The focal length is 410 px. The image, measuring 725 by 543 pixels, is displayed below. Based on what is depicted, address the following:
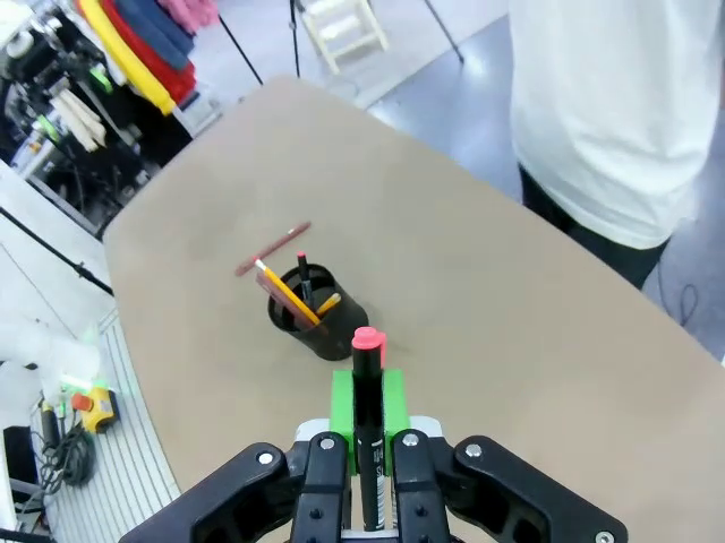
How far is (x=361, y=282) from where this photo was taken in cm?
53.8

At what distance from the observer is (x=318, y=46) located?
7.907 feet

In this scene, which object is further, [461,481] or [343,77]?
[343,77]

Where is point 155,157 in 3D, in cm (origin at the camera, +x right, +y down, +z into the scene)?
(-105.2, -63.1, 185.3)

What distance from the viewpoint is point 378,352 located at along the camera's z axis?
0.433 ft

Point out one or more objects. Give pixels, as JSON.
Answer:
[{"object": "black pen", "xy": [365, 442]}]

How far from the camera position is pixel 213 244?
68.3cm

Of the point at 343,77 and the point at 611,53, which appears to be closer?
the point at 611,53

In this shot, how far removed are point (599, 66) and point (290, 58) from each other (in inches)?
119.77

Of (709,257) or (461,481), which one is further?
(709,257)

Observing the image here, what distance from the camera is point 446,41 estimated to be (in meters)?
2.363

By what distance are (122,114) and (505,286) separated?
1.834m

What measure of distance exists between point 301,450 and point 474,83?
2371mm

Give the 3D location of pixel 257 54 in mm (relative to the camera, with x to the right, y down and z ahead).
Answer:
(-924, -2000, 3174)

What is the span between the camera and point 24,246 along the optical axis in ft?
4.433

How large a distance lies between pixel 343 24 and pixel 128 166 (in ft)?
6.263

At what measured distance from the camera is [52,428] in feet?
2.585

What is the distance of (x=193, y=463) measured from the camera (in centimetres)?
49.7
